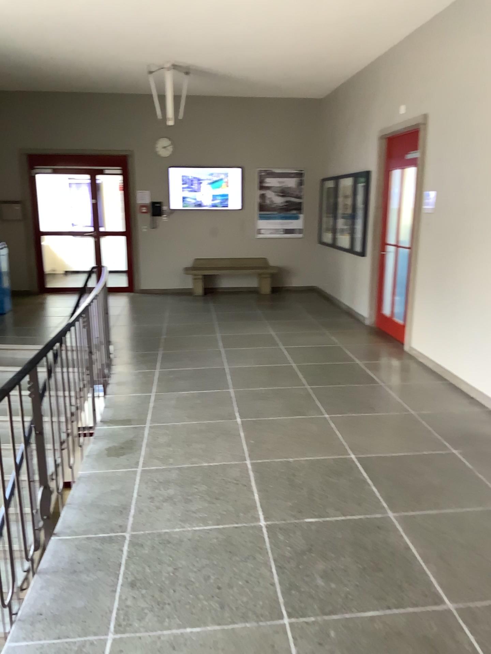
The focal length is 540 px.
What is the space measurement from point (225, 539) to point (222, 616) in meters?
0.50

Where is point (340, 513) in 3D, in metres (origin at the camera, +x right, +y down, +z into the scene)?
(0.51, 1.03, 2.88)

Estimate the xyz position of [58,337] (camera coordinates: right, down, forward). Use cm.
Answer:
(-109, 10, 319)

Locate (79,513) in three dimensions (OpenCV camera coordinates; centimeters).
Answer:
(-88, 103, 289)

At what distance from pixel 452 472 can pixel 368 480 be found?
54 cm

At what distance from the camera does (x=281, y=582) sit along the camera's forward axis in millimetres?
2371

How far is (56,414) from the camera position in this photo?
3.00 metres

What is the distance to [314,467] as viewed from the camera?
3371 millimetres

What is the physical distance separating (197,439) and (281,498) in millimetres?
935

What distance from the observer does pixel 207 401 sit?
4.50 m

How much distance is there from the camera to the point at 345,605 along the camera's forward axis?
88.0 inches

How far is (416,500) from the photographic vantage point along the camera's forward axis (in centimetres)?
299

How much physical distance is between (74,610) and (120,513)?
699 mm

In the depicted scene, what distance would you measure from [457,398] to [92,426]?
2.96 m

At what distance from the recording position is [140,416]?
4199mm

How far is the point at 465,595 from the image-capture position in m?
2.29

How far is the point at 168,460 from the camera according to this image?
3482mm
